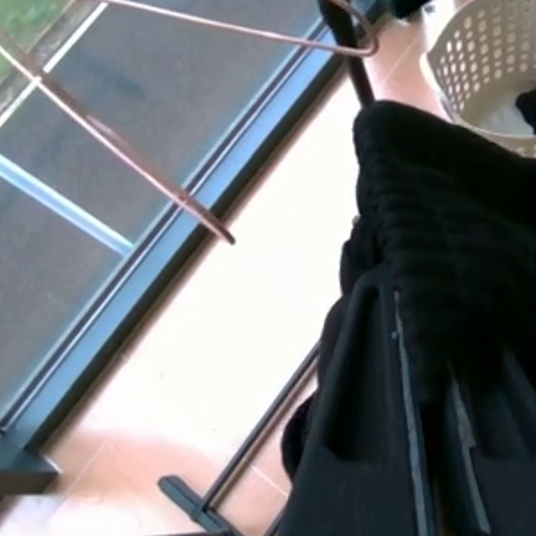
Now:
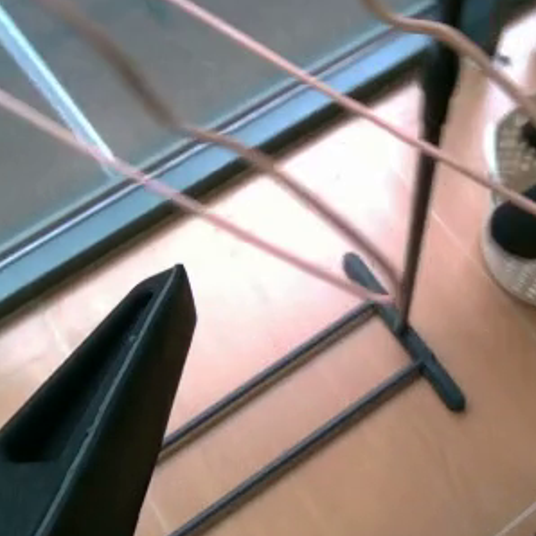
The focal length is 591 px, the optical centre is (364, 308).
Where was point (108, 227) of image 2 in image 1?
[150, 274]
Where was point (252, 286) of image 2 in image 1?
[283, 279]
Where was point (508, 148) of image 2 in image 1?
[449, 78]
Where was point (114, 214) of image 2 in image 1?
[151, 263]
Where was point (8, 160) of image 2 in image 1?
[54, 245]
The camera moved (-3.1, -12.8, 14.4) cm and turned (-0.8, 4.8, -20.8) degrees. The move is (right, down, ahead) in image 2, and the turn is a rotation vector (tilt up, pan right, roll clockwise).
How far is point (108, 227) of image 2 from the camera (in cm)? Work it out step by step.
Same point in image 1: (150, 274)
Lens distortion: small
With the camera's turn undone = (150, 274) rotated by (0.8, -4.8, 20.8) degrees = (122, 179)
Disparity in y = 179 - 227 = -48 px
Pixels from centre = 179 - 308 = -129 px
Depth = (focal length * move down - pixels from centre * move ahead) / disparity = (591 * (-12.8) - (-129) * 14.4) / (-48) = (-7564.8 - (-1857.6)) / (-48) = -5707.2 / (-48) = 118.9 cm
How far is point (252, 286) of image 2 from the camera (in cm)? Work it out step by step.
Same point in image 1: (283, 279)
Lens distortion: small
With the camera's turn undone = (283, 279) rotated by (0.8, -4.8, 20.8) degrees = (250, 234)
Disparity in y = 234 - 286 = -52 px
Pixels from centre = 234 - 308 = -74 px
Depth = (focal length * move down - pixels from centre * move ahead) / disparity = (591 * (-12.8) - (-74) * 14.4) / (-52) = (-7564.8 - (-1065.6)) / (-52) = -6499.2 / (-52) = 125.0 cm
